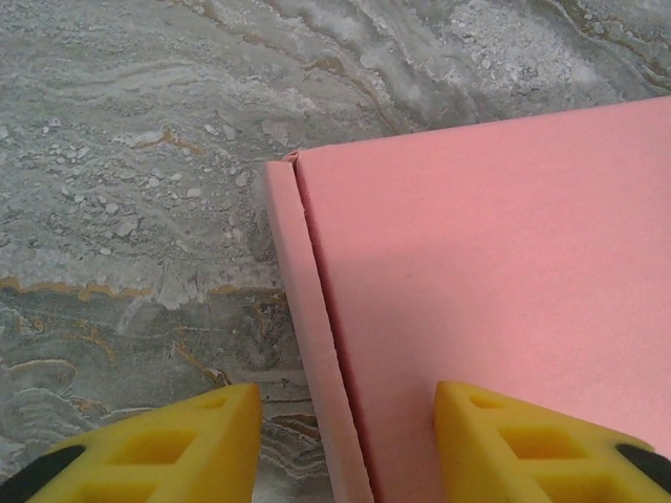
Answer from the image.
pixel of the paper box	(482, 263)
